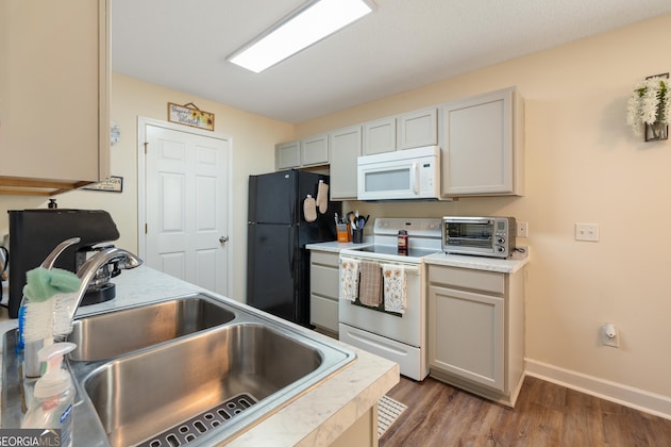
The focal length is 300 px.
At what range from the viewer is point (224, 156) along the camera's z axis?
10.8 feet

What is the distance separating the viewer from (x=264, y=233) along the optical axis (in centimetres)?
324

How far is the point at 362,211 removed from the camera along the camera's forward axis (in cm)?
331

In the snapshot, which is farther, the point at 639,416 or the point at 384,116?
the point at 384,116

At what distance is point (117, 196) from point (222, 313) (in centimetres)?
220

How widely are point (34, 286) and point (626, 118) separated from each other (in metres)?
2.86

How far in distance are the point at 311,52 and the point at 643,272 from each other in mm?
2672

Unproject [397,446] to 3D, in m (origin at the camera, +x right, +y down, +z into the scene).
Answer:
(0.33, 1.18, 1.58)

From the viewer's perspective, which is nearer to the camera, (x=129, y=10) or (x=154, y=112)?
(x=129, y=10)

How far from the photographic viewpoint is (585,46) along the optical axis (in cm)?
207

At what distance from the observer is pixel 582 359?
2080 millimetres

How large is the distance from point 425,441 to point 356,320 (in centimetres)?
101

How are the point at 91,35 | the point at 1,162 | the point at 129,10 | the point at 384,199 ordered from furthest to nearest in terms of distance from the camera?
the point at 384,199 > the point at 129,10 > the point at 91,35 > the point at 1,162

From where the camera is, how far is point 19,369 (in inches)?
26.0

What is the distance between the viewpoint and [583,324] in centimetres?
209

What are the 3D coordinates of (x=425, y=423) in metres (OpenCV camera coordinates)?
(0.53, 1.17, 1.75)

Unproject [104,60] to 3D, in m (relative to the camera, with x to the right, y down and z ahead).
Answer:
(-0.63, -0.45, 0.82)

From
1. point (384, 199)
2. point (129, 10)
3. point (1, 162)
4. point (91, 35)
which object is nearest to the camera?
point (1, 162)

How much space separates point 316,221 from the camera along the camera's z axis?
3.13 metres

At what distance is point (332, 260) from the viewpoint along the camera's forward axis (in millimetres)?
2793

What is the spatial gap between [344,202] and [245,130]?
1.43 metres

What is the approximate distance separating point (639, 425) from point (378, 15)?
284cm

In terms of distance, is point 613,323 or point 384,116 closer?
point 613,323
